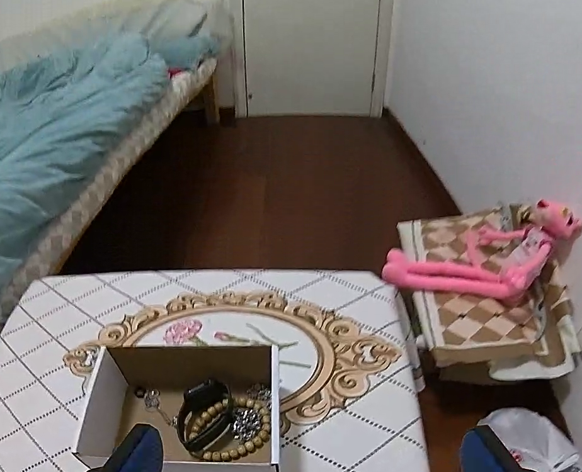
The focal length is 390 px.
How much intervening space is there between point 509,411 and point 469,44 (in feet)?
3.954

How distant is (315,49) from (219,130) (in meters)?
0.761

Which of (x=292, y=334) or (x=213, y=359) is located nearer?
(x=213, y=359)

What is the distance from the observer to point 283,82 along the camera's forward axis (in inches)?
91.94

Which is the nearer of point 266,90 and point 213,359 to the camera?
point 213,359

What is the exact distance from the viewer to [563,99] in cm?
72.0

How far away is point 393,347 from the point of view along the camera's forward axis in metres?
0.428

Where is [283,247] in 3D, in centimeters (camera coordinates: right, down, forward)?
(-2.7, 3.7, 132.3)

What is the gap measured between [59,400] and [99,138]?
2.181 feet

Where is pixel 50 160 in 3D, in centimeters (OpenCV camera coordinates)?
(-48.6, -17.9, 67.8)

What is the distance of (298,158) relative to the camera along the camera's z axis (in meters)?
1.906

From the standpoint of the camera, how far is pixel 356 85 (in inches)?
91.81

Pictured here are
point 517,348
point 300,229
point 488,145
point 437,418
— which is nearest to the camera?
point 517,348

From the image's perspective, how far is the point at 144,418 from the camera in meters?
0.355

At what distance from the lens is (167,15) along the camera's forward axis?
1.896 m

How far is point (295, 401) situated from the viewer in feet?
1.228

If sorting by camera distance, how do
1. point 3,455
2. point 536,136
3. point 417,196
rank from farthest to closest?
point 417,196 > point 536,136 > point 3,455

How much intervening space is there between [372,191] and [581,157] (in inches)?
39.74

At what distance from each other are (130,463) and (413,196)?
1662 mm

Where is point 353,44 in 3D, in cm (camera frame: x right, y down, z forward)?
(35.3, -119.4, 216.7)

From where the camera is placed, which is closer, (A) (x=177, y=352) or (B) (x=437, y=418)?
(A) (x=177, y=352)

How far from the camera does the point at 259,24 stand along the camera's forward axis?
2.088 meters

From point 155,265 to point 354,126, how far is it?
1571 mm
